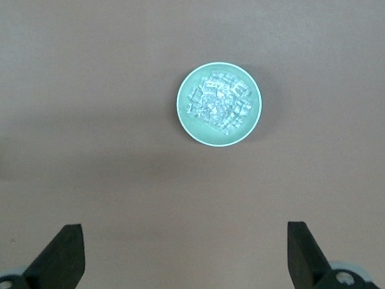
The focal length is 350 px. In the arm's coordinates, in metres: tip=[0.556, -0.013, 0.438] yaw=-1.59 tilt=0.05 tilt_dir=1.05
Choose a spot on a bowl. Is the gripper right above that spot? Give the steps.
Bowl: pixel (184, 106)
Spot straight below the gripper: (210, 114)
Offset right in the picture ≈ -0.042 m
Offset up in the picture ≈ 0.016 m
Picture right, in the arm's axes = (cos(yaw), sin(yaw)) = (cos(-1.59), sin(-1.59)) = (-0.019, -1.000)
Picture up, in the arm's axes = (-sin(yaw), cos(yaw)) = (1.000, -0.019)
Move = offset right × picture right + offset up × picture up = -0.042 × (-0.019, -1.000) + 0.016 × (1.000, -0.019) = (0.017, 0.042) m
New position = tip + move = (0.556, -0.013) + (0.017, 0.042) = (0.573, 0.029) m
Distance to move = √(0.017² + 0.042²) = 0.045 m
Lined up (within 0.02 m)? 0.045 ≥ 0.02, so no
